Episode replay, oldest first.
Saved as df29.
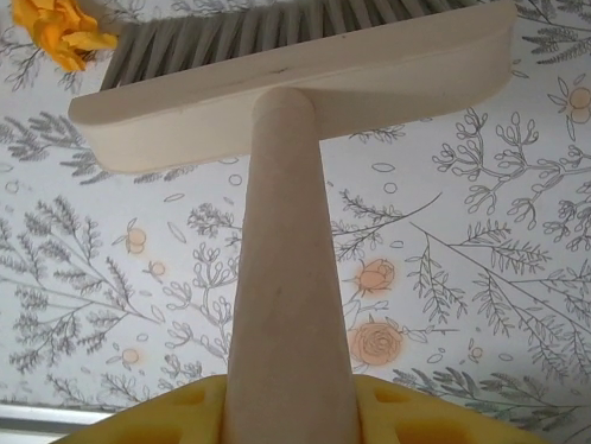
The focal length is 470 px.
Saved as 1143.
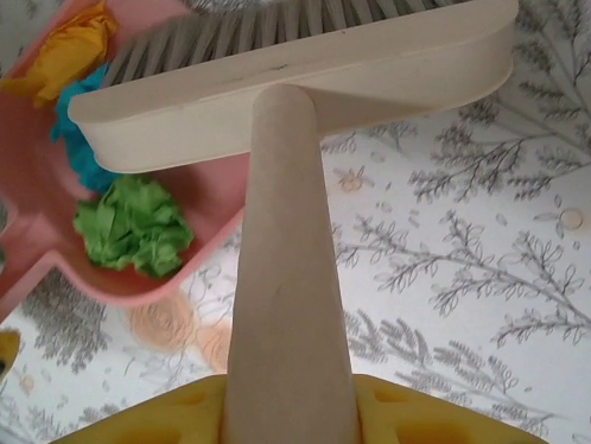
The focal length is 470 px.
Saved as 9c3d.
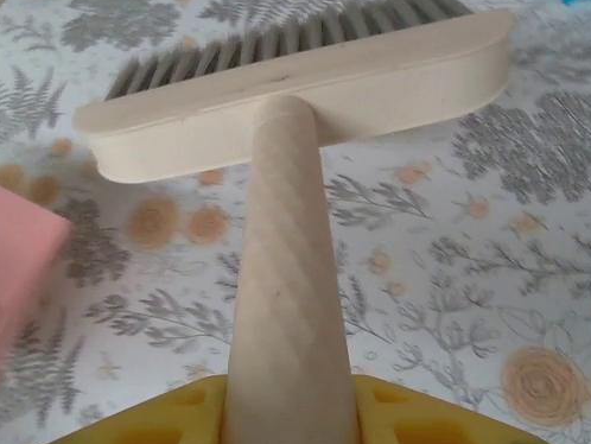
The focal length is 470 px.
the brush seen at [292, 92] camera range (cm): 14.6
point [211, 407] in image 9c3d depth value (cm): 7.9
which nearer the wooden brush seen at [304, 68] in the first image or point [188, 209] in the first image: wooden brush seen at [304, 68] in the first image
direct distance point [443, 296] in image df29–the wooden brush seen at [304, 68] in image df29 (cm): 15.8
